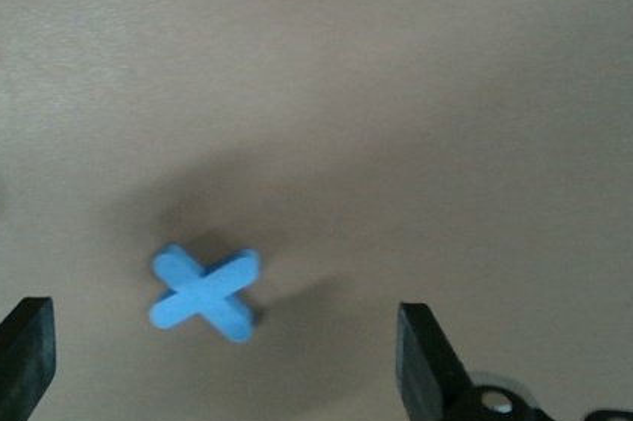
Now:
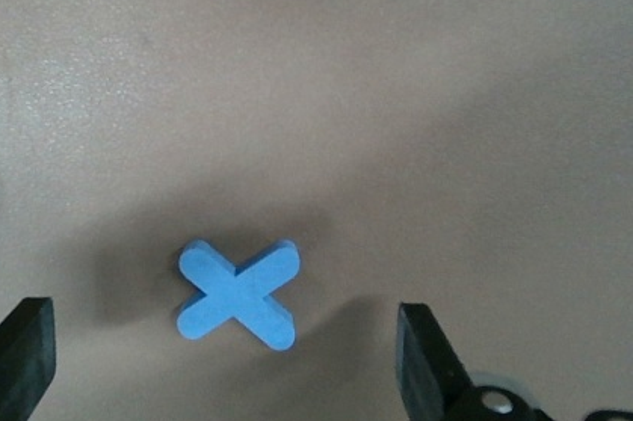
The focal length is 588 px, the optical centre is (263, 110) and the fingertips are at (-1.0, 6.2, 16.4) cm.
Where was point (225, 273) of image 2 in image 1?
[193, 275]
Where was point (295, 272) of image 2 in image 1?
[254, 277]
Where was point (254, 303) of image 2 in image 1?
[217, 302]
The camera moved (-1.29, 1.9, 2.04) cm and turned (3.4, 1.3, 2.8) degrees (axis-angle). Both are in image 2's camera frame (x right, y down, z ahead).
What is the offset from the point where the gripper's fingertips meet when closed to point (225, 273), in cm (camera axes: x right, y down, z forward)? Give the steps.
Same point in image 1: (193, 275)
Lens distortion: small
Without the rotation = (193, 275) rotated by (-3.4, -1.3, -2.8) degrees = (187, 317)
Parallax in y = 317 − 273 = 44 px
Pixels from centre = 317 − 110 = 207 px
Depth = (focal length × move down − pixels from centre × move ahead) ÷ parallax = (588 × 1.9 − 207 × 2.04) ÷ 44 = (1117.2 − 422.28) ÷ 44 = 694.92 ÷ 44 = 15.8 cm
Right of the camera = (x − centre x) × depth ÷ focal length = (225 − 263) × 15.8 ÷ 588 = -1.0 cm
Down from the camera = (y − centre y) × depth ÷ focal length = (273 − 110) × 15.8 ÷ 588 = 4.4 cm
Offset = (right, down, depth) − fingertips = (-1.0, 4.4, 15.8) − (-1.0, 6.2, 16.4) = (0.0, -1.8, -0.6) cm
Would the fingertips close on that exact spot? no
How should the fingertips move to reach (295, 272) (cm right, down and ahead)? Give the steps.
Same point in image 1: (254, 277)
Lens distortion: small
Without the rotation = (254, 277) rotated by (-3.4, -1.3, -2.8) degrees = (250, 316)
Parallax in x = 250 − 295 = -45 px
Pixels from centre = 250 − 263 = -13 px
Depth = (focal length × move right − pixels from centre × move ahead) ÷ parallax = (588 × (-1.29) − (-13) × 2.04) ÷ (-45) = (-758.52 − (-26.52)) ÷ (-45) = -732 ÷ (-45) = 16.3 cm
Right of the camera = (x − centre x) × depth ÷ focal length = (295 − 263) × 16.3 ÷ 588 = 0.9 cm
Down from the camera = (y − centre y) × depth ÷ focal length = (272 − 110) × 16.3 ÷ 588 = 4.5 cm
Offset = (right, down, depth) − fingertips = (0.9, 4.5, 16.3) − (-1.0, 6.2, 16.4) = (1.9, -1.7, -0.1) cm
Would the fingertips close on that exact spot? maybe
